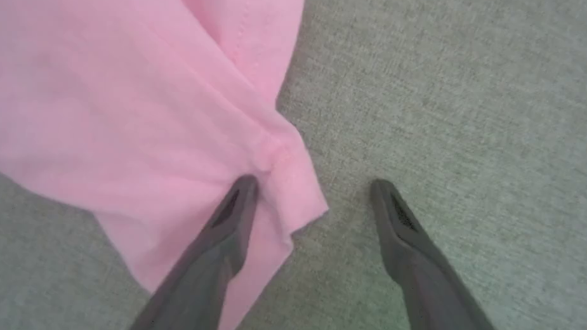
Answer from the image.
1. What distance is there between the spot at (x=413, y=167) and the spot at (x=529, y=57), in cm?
~5.4 centimeters
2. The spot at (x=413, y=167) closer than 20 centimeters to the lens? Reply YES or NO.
YES
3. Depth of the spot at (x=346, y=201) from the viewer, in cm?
I'd estimate 9.7 centimeters.
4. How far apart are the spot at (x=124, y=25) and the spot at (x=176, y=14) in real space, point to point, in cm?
Close to 1.7 centimeters.
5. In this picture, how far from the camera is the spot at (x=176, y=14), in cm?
9.5 centimeters.
